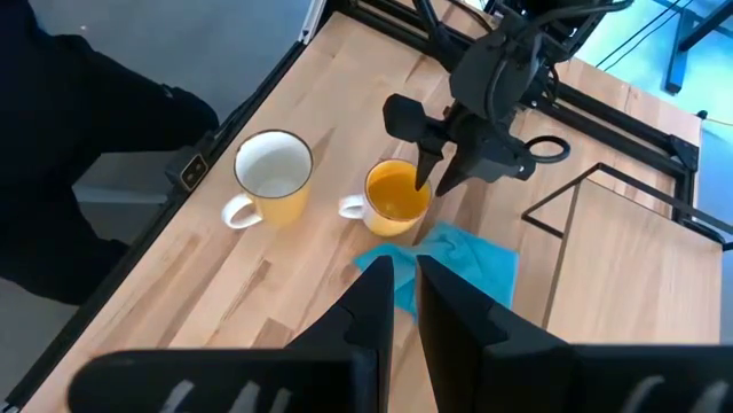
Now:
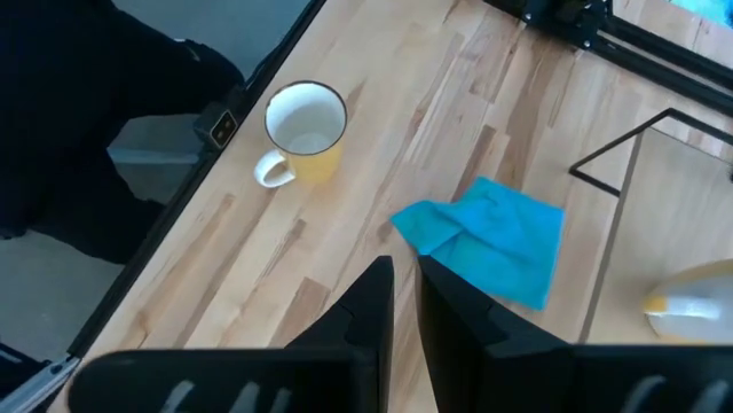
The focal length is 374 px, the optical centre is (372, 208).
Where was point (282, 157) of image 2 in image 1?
[249, 200]
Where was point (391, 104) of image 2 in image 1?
[356, 153]
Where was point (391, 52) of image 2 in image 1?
[358, 105]
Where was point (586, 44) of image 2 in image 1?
[533, 103]
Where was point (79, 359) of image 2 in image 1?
[19, 407]
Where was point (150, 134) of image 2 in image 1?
[119, 174]
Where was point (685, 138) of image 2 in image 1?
[622, 191]
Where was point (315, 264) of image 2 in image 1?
[278, 305]
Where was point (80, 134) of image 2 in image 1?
[46, 173]
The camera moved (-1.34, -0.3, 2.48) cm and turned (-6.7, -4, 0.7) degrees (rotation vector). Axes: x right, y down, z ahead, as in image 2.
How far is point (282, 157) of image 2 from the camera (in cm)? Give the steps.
Same point in image 1: (249, 200)
Lens distortion: small
With the camera's turn undone = (249, 200) rotated by (6.7, 4, -0.7) degrees = (276, 158)
Parallax in x = 276 - 282 = -6 px, too small to triangulate
Depth by eye ≈ 41.6 cm
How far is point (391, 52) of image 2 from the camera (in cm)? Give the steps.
Same point in image 1: (358, 105)
Lens distortion: small
With the camera's turn undone = (358, 105) rotated by (6.7, 4, -0.7) degrees = (383, 56)
Parallax in x = 383 - 391 = -8 px, too small to triangulate
Depth by eye ≈ 59.5 cm
